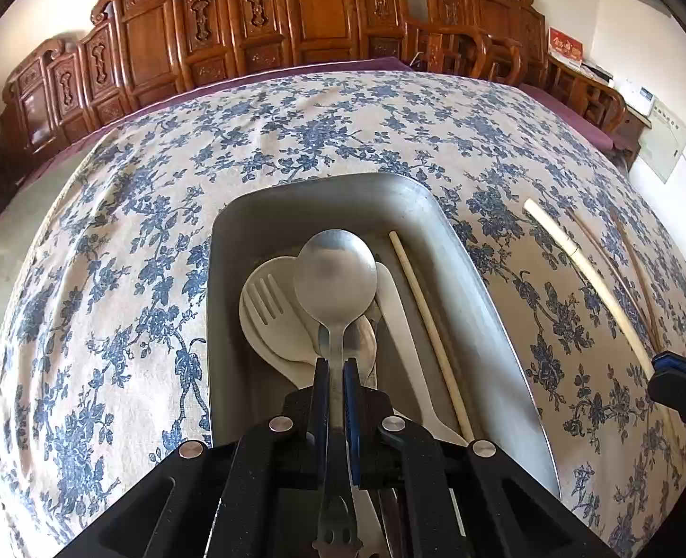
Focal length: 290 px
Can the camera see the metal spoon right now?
Yes.
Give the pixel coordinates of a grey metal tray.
[489, 304]
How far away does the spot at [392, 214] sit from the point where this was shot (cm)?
It's 19 cm away.
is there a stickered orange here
No.
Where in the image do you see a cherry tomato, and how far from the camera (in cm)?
I can't spot any cherry tomato.
